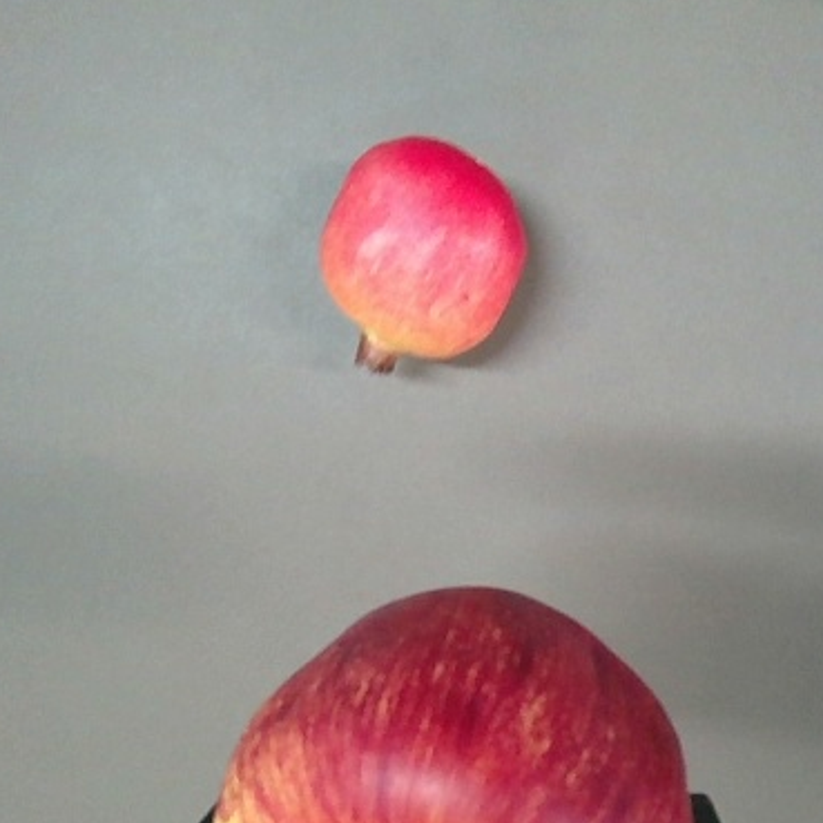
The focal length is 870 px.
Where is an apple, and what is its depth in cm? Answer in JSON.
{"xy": [458, 821], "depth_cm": 10.9}
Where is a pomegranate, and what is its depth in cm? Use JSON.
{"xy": [424, 250], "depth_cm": 30.2}
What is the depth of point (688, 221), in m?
0.36
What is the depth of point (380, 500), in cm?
39.0
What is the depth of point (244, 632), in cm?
40.7
